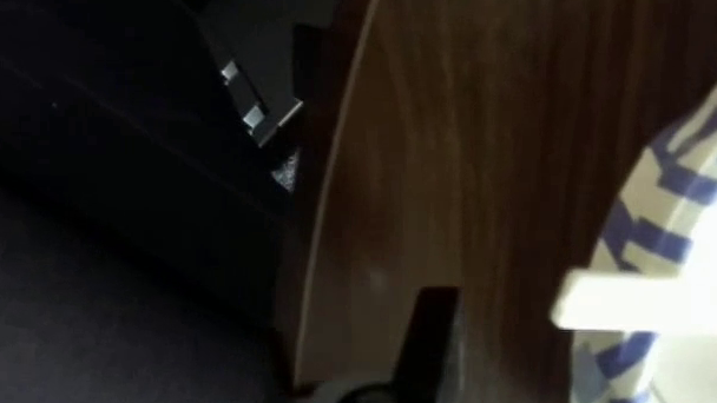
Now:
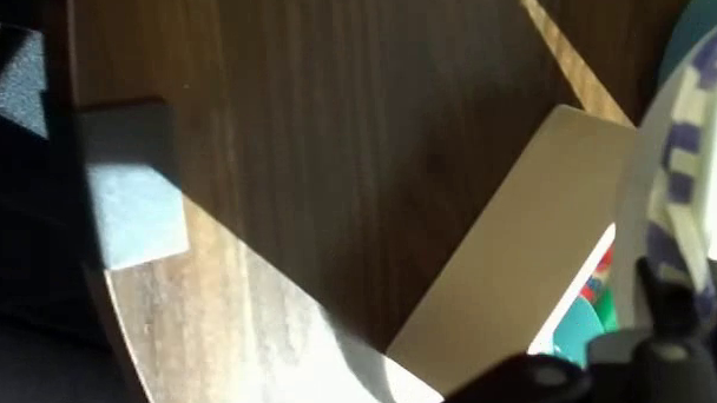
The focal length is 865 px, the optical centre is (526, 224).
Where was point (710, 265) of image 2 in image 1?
moved
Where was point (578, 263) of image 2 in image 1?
out of view
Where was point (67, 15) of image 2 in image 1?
[304, 263]
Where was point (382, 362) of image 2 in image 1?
out of view
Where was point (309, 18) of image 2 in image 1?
hidden
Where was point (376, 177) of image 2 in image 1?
out of view
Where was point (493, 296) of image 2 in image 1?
out of view
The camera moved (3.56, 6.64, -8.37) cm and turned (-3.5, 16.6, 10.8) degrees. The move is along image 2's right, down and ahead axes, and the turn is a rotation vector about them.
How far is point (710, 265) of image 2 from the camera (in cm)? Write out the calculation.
Match in image 1: it moved, so can't triangulate
Depth ≈ 15.5 cm
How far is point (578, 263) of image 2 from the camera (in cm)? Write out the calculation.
Match in image 1: out of view, so can't triangulate
Depth ≈ 33.0 cm
